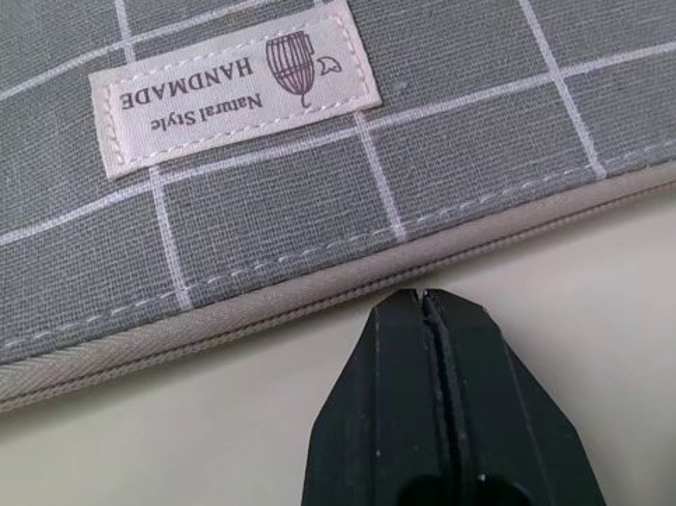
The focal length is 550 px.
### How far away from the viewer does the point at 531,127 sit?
Maybe 9.5 centimeters.

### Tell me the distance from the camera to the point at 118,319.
Around 9.2 centimeters.

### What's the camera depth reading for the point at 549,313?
It's about 9.5 centimeters away.

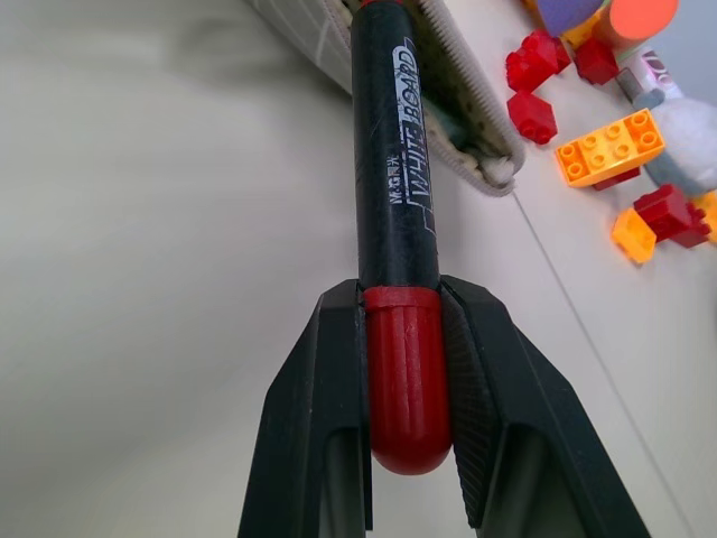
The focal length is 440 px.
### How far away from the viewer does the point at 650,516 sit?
Maybe 22.1 centimeters.

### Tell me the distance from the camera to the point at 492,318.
Around 7.6 centimeters.

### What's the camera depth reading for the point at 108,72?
It's about 16.3 centimeters away.

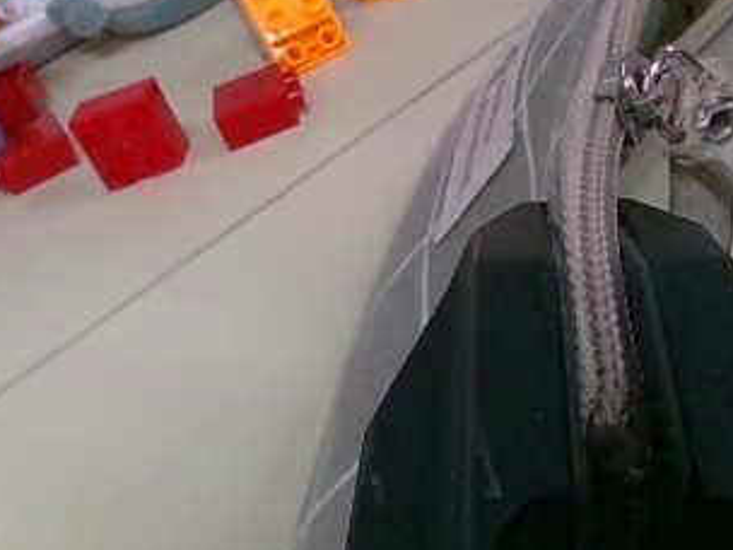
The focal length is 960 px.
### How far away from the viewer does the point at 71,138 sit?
Maybe 42.5 centimeters.

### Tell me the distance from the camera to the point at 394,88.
Around 34.8 centimeters.

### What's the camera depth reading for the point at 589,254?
It's about 7.6 centimeters away.

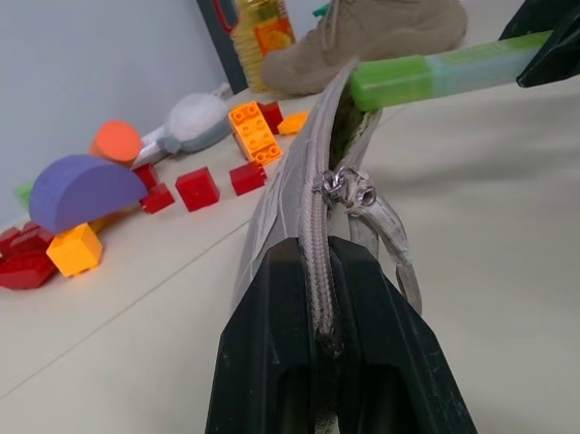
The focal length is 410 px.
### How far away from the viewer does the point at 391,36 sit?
Maybe 49.8 centimeters.

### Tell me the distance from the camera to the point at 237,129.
Around 40.8 centimeters.

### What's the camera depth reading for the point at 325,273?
It's about 7.6 centimeters away.

